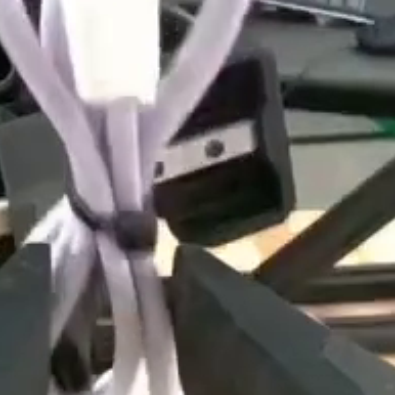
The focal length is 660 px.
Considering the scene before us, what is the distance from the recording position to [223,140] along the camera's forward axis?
8.06 inches

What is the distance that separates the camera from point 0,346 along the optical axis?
0.222 ft

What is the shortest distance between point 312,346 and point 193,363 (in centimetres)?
2.6

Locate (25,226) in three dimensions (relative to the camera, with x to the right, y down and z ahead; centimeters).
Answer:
(-4.1, 0.7, 15.5)

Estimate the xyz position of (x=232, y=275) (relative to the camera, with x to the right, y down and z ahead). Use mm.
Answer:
(4, 11, 94)

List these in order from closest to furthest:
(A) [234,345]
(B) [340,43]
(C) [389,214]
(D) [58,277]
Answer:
(A) [234,345] → (D) [58,277] → (C) [389,214] → (B) [340,43]

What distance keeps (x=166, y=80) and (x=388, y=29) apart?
76.0 centimetres

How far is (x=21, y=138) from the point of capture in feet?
0.553

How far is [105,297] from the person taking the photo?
0.348 feet

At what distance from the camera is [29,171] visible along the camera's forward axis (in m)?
0.166

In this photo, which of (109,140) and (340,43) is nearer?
(109,140)

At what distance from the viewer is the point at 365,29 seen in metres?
0.825

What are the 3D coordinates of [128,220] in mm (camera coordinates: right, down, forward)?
(-11, 3, 100)

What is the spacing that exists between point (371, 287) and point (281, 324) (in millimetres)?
453

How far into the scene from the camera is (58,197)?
0.161 m

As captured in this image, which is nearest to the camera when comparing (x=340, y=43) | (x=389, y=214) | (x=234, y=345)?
(x=234, y=345)

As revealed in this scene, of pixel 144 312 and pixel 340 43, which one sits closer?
pixel 144 312

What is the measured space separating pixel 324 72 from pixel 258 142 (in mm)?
584

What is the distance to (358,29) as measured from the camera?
0.835 m

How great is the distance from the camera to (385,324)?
48.8 cm

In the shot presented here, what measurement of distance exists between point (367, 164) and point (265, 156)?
2348mm

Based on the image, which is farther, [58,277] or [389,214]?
[389,214]

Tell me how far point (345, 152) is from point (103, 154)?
2.519m
